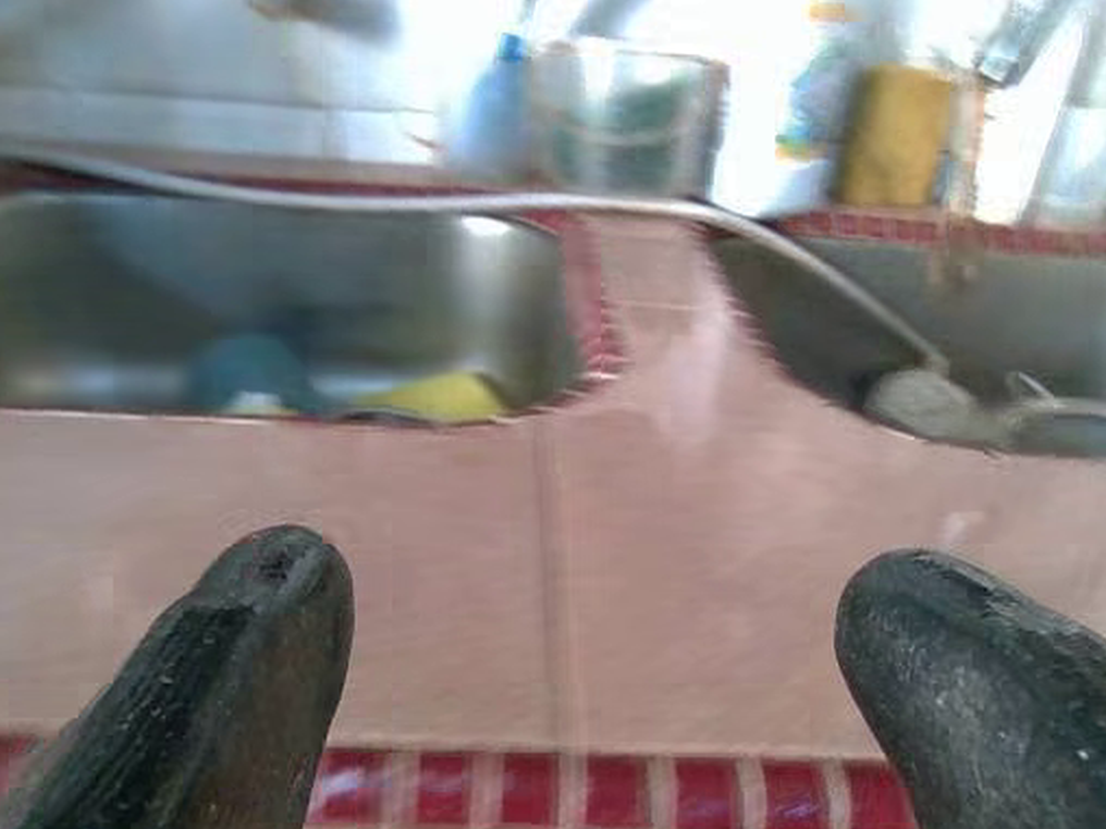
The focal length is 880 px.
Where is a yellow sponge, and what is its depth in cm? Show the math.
Location: (456, 394)
Edges: (360, 396), (499, 396)
Span in pixels = 499 − 360 = 139 px
True span ≈ 10.1 cm
Depth = focal length × true span ÷ span in pixels = 880 × 10.1 ÷ 139 = 63.9 cm
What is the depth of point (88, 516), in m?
0.256
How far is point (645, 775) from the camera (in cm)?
19.2
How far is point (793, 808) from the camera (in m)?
0.190
